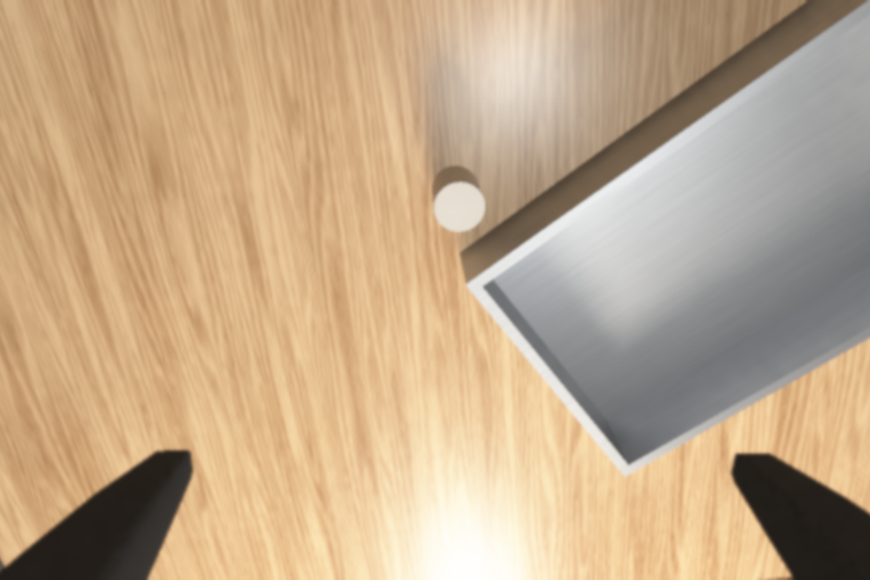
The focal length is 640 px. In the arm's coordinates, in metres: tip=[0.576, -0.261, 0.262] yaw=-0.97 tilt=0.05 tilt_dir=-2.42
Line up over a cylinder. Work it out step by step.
Cylinder: at (456, 198)
Spot straight below the gripper: (427, 152)
Offset right in the image ≈ 0.016 m
Offset up in the image ≈ -0.017 m
Image right, in the arm's axes = (cos(yaw), sin(yaw)) = (cos(-0.97), sin(-0.97)) = (0.565, -0.825)
Image up, in the arm's axes = (-sin(yaw), cos(yaw)) = (0.825, 0.565)
Move = offset right * image right + offset up * image up = 0.016 * (0.565, -0.825) + (-0.017) * (0.825, 0.565) = (-0.005, -0.023) m
Target = tip + move = (0.576, -0.261) + (-0.005, -0.023) = (0.571, -0.284) m
Distance to move = sqrt((-0.005)^2 + (-0.023)^2) = 0.024 m
Already lined up (within 0.02 m)? 0.024 >= 0.02, so no
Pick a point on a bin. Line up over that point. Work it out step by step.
Bin: at (727, 232)
Spot straight below the gripper: (427, 152)
Offset right in the image ≈ 0.190 m
Offset up in the image ≈ -0.049 m
Image right, in the arm's axes = (cos(yaw), sin(yaw)) = (cos(-0.97), sin(-0.97)) = (0.565, -0.825)
Image up, in the arm's axes = (-sin(yaw), cos(yaw)) = (0.825, 0.565)
Move = offset right * image right + offset up * image up = 0.190 * (0.565, -0.825) + (-0.049) * (0.825, 0.565) = (0.067, -0.184) m
Target = tip + move = (0.576, -0.261) + (0.067, -0.184) = (0.643, -0.445) m
Distance to move = sqrt(0.067^2 + (-0.184)^2) = 0.196 m
Already lined up (within 0.02 m)? 0.196 >= 0.02, so no
